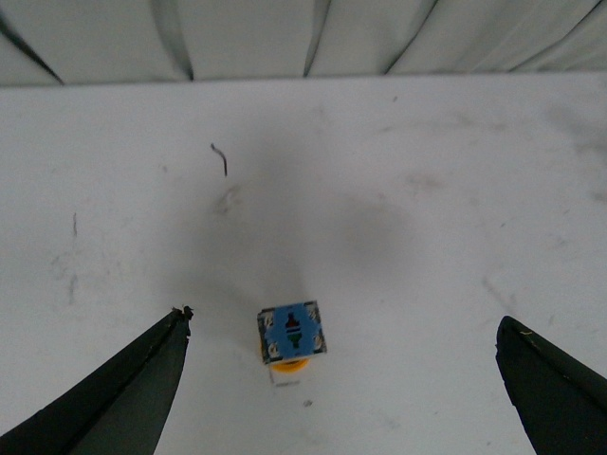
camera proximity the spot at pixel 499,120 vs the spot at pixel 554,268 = the spot at pixel 554,268
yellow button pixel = 293,336
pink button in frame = no
